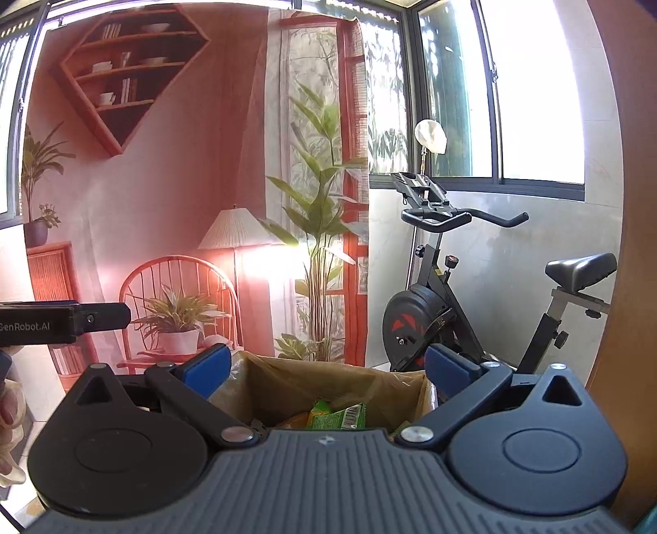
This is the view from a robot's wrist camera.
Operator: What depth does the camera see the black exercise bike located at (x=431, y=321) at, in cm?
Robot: 118.5 centimeters.
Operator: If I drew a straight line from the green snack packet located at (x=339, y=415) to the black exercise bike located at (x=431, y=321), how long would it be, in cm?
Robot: 93.8 centimeters.
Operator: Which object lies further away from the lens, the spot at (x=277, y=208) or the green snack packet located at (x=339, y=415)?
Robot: The spot at (x=277, y=208).
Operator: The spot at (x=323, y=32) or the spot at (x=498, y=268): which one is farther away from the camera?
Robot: The spot at (x=498, y=268).
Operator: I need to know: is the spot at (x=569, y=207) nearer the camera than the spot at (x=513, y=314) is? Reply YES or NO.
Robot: YES.
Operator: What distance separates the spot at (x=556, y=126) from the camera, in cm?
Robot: 89.9 centimeters.
